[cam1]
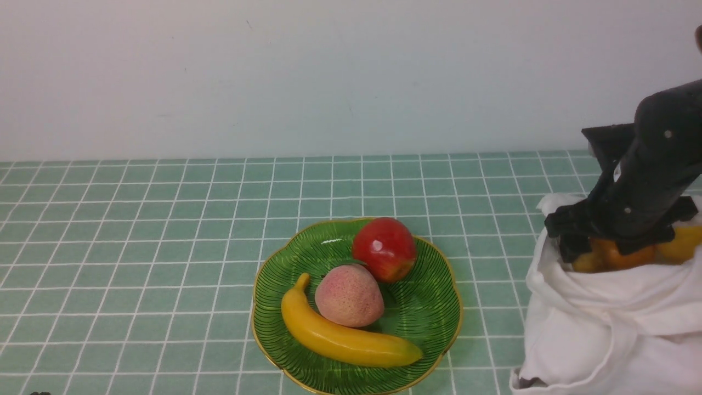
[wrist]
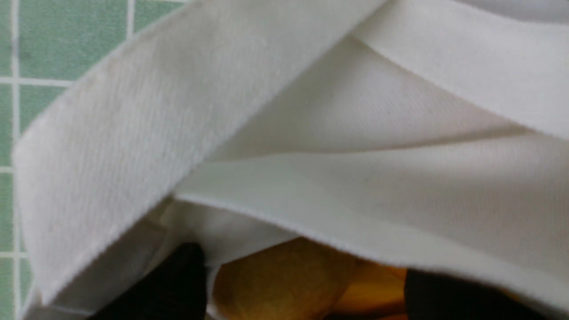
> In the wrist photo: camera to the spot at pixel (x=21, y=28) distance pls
Roughly 0.175 m.
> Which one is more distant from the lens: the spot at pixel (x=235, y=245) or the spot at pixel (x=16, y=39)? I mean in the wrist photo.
The spot at pixel (x=16, y=39).
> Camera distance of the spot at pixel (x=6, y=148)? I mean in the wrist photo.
Roughly 0.182 m.
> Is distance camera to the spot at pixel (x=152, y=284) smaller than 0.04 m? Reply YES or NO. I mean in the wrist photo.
NO.
